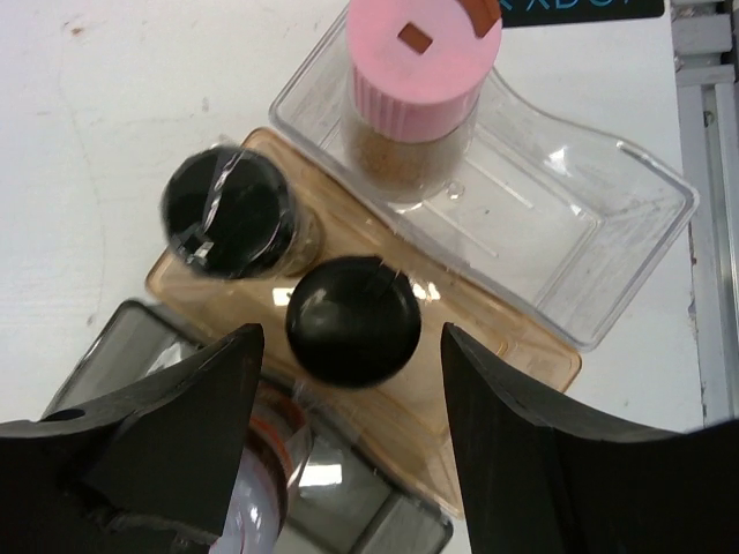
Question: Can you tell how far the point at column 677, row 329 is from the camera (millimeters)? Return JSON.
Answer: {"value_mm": 242}

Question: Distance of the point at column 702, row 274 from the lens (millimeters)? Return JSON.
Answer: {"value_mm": 258}

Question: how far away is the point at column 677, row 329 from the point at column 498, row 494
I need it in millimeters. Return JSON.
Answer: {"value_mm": 212}

